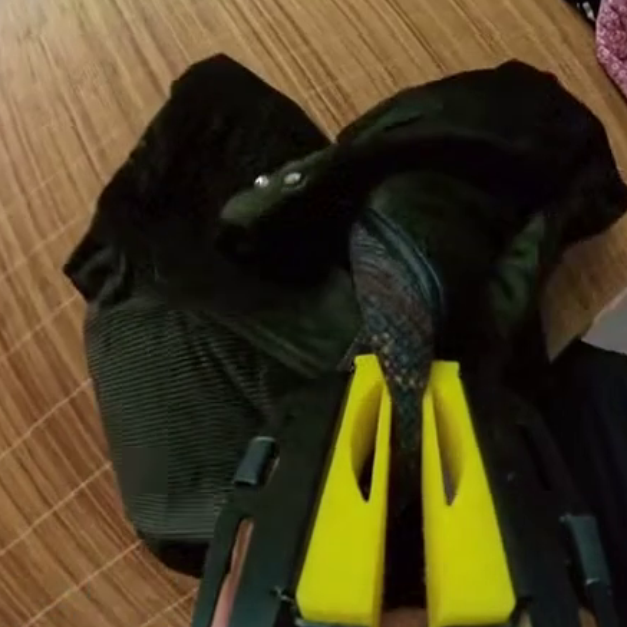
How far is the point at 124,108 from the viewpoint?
1.204 feet

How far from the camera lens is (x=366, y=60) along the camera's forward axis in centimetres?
41.3

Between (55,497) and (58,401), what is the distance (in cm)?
8.6

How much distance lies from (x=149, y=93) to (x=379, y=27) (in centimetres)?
26.8

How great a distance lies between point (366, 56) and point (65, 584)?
61.9cm

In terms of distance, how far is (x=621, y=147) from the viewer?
1.545 ft

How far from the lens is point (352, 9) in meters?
0.42

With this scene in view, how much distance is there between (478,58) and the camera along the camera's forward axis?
44.3cm

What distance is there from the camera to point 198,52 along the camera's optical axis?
15.13 inches

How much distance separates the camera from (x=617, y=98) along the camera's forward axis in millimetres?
488

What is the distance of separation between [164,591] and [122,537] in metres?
0.06

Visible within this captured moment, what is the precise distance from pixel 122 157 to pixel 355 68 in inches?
10.09

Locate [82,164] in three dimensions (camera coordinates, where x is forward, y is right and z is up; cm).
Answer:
(35.5, -22.7, 14.6)

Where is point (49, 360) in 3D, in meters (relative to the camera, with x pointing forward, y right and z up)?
(0.327, -0.239, -0.034)

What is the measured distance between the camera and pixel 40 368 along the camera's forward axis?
325mm

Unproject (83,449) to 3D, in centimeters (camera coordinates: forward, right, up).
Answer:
(32.0, -20.8, -11.1)

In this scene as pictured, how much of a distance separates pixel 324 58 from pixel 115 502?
0.48m

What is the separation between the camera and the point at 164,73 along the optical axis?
37.7 cm
